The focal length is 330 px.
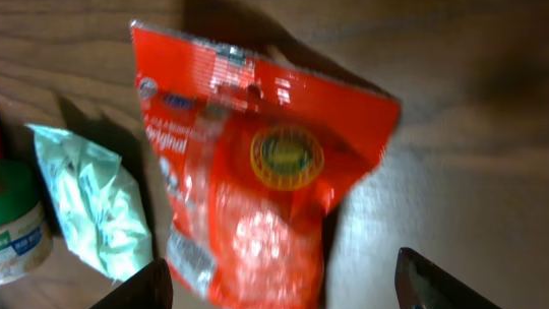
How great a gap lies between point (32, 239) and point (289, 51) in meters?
0.265

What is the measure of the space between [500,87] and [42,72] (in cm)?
25.9

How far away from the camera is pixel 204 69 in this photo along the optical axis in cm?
13.7

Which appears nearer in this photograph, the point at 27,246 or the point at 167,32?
the point at 167,32

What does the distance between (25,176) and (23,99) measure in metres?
0.063

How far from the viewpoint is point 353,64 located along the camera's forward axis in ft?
0.435

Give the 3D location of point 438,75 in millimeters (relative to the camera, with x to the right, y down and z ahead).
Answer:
(60, -29, 121)

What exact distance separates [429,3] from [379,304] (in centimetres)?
14.6

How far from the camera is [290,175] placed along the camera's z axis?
0.421 feet

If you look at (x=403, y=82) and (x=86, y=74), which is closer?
(x=403, y=82)

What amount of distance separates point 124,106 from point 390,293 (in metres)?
0.184

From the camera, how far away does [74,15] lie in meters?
0.187

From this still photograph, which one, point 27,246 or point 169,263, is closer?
point 169,263

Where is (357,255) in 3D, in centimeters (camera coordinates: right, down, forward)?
(4.3, 5.2, 16.9)

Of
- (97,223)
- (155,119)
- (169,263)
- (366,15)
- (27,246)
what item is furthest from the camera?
(27,246)

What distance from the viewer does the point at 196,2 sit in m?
0.151

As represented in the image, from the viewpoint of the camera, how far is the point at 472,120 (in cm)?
12.2

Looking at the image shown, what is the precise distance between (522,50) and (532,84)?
12 millimetres

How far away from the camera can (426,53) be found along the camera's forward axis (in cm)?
12.0

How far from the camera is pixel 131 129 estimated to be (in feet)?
0.670

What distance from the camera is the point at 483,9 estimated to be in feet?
0.354

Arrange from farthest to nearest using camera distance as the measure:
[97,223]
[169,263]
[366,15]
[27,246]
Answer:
[27,246] > [97,223] > [169,263] > [366,15]

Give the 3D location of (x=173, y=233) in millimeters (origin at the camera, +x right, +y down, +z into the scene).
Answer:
(-56, 44, 181)
